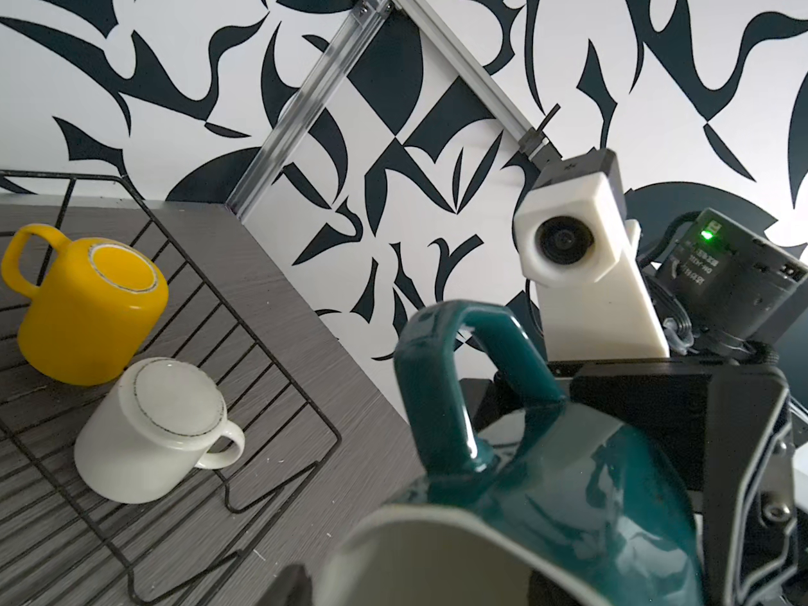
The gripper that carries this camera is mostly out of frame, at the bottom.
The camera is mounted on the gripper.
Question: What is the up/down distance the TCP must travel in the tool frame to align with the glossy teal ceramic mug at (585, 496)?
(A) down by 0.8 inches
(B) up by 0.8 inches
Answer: B

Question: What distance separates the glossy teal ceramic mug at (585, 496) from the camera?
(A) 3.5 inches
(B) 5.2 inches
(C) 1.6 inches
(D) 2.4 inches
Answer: A

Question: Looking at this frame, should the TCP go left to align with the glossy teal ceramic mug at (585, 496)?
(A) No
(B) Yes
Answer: A

